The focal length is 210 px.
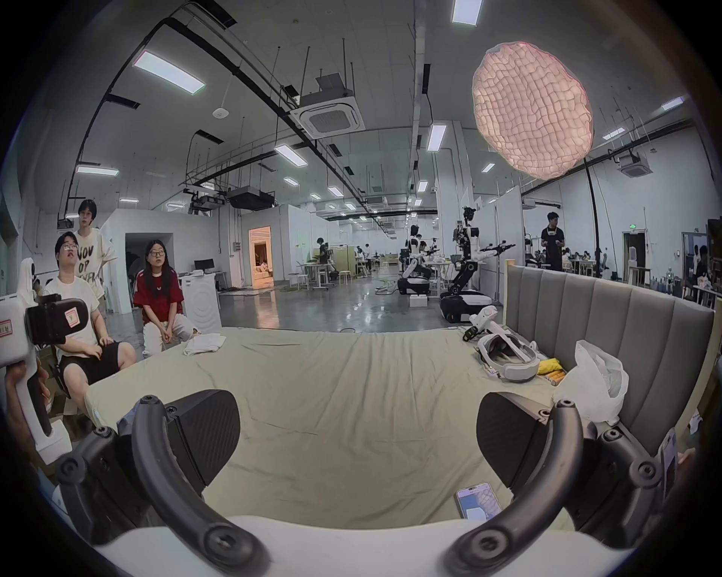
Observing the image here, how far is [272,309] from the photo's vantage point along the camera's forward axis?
4.048 meters

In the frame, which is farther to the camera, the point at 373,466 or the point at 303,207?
the point at 303,207

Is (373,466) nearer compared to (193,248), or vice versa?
(373,466)

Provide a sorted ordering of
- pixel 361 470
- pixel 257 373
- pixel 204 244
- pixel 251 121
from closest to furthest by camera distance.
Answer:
pixel 361 470, pixel 257 373, pixel 251 121, pixel 204 244

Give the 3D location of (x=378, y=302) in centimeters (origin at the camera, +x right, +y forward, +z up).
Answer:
(34.1, 411.3, -26.3)

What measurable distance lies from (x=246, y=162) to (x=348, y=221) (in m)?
4.013

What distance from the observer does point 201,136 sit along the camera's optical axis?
13.618 feet

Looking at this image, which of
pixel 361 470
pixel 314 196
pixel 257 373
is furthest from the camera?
pixel 314 196

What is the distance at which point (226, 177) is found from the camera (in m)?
5.954

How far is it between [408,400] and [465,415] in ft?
0.581

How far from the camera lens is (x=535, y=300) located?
0.746 metres

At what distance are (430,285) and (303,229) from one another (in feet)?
16.373

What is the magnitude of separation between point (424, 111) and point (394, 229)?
159.08 inches

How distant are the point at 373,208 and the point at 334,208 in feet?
4.877

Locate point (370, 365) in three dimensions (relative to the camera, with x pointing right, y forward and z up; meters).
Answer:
(0.039, 0.813, -0.303)

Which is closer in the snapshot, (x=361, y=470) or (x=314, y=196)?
(x=361, y=470)

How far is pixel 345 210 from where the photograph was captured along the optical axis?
24.802ft

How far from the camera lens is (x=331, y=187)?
700.0 centimetres

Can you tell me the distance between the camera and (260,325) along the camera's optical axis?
10.119 ft

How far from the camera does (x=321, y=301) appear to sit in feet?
15.071

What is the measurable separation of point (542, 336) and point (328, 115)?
3736 mm

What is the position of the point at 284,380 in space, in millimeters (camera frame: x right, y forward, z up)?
(-284, 709, -338)

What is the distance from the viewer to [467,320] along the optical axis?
2513 millimetres
